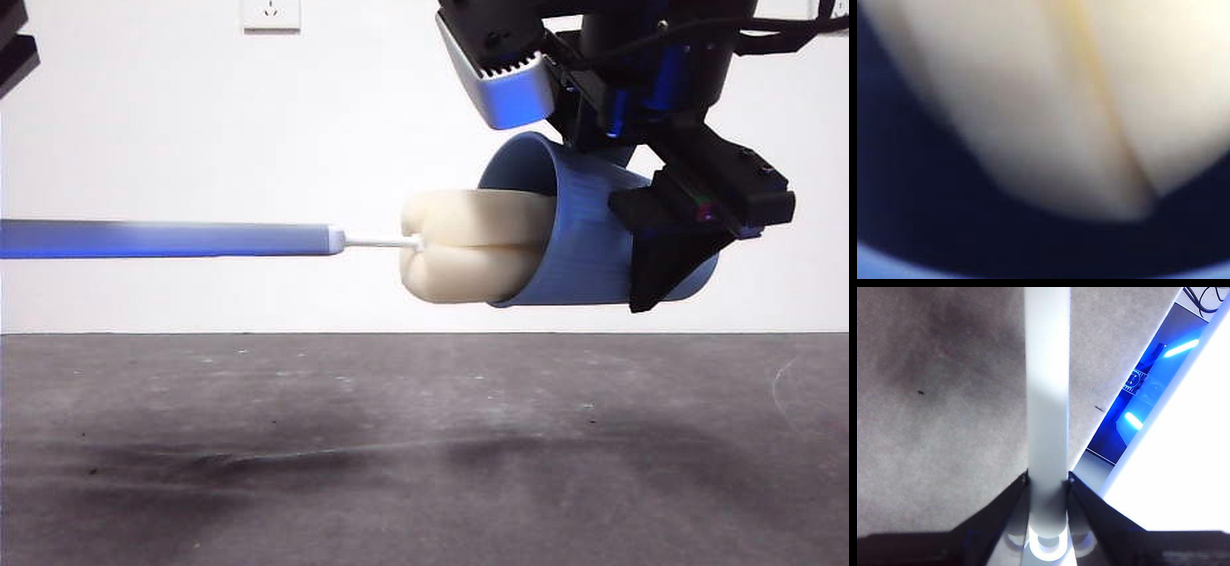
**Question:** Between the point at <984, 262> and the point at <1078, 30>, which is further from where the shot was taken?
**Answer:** The point at <984, 262>.

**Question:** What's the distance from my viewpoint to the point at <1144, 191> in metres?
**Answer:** 0.088 m.

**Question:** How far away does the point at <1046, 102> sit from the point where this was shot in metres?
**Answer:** 0.077 m.

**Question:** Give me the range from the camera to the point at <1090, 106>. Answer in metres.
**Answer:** 0.078 m.

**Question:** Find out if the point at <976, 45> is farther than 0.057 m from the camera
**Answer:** Yes.

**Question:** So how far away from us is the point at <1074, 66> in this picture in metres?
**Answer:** 0.074 m.

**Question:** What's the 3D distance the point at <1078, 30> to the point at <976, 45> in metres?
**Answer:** 0.013 m.

